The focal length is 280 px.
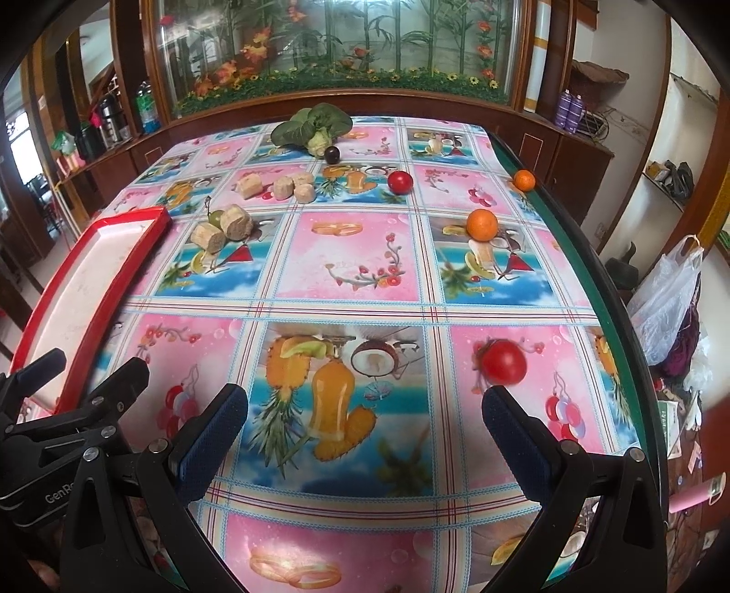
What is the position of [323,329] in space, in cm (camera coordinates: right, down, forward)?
(-3.0, 1.9, 21.2)

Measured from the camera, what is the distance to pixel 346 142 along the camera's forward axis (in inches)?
17.63

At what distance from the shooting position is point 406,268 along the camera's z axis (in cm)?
25.1

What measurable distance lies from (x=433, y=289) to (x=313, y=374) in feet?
0.401

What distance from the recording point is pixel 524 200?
343 millimetres

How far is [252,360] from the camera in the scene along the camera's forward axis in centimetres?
19.3

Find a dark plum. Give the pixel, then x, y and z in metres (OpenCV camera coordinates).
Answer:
(331, 154), at (-0.047, -0.226, 0.380)

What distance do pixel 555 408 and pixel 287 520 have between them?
0.646ft

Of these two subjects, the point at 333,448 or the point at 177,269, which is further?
the point at 177,269

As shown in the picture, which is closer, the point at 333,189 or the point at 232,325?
the point at 232,325

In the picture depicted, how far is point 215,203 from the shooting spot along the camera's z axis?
33.6 centimetres

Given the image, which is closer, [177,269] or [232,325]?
[232,325]

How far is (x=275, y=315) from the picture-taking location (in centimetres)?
21.9

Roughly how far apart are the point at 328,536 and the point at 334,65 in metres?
1.454

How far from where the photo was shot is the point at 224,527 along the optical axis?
0.115 m

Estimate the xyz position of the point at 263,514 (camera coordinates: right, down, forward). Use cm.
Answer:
(-5.9, 12.4, 12.4)

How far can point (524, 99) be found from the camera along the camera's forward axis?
2.958ft

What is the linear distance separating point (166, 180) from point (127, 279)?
31.2 centimetres

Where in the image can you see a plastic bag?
(666, 297)
